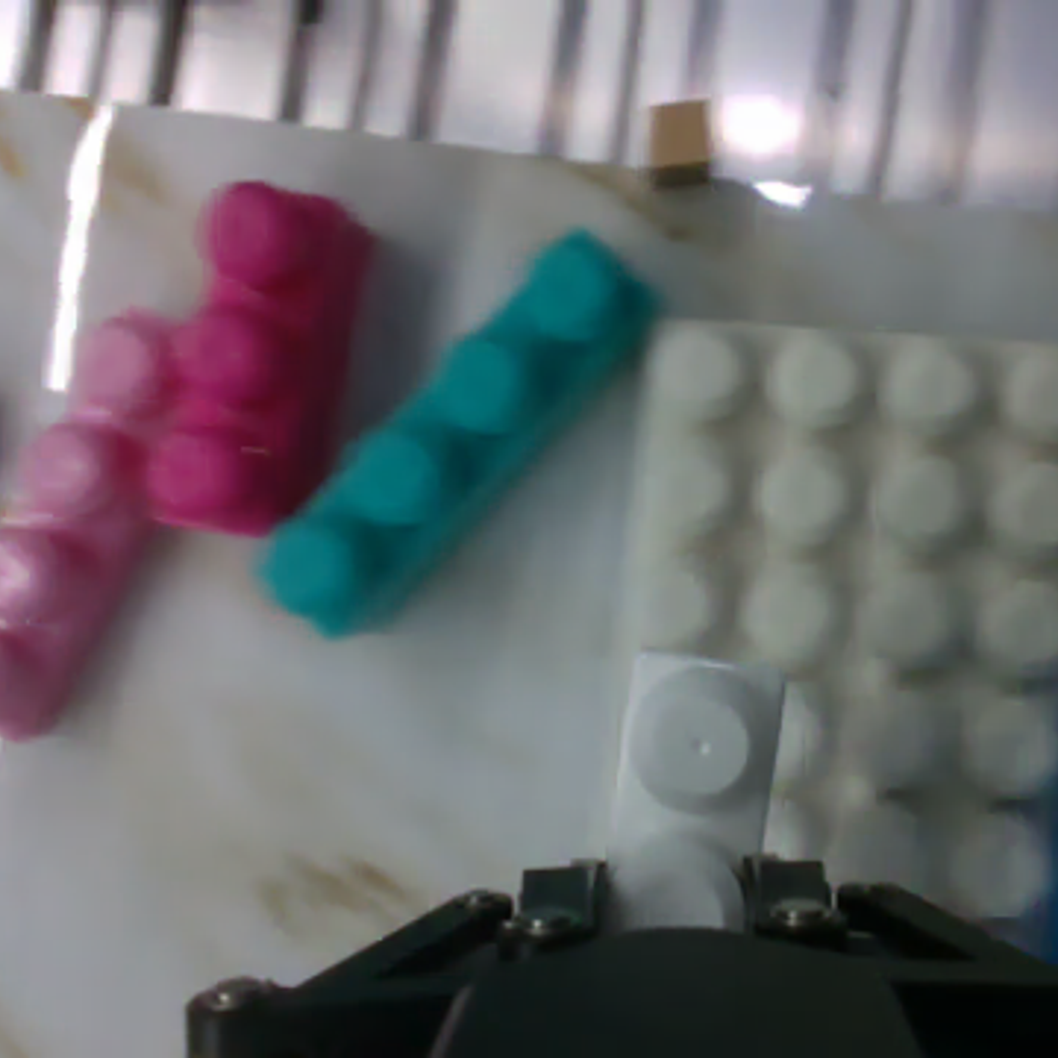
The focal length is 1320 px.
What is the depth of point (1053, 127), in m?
0.400
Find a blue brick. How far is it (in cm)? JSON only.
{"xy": [430, 468], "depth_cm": 34.0}
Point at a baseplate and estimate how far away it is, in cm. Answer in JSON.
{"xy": [977, 527], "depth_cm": 36.2}
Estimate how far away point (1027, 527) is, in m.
0.356
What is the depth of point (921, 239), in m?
0.398
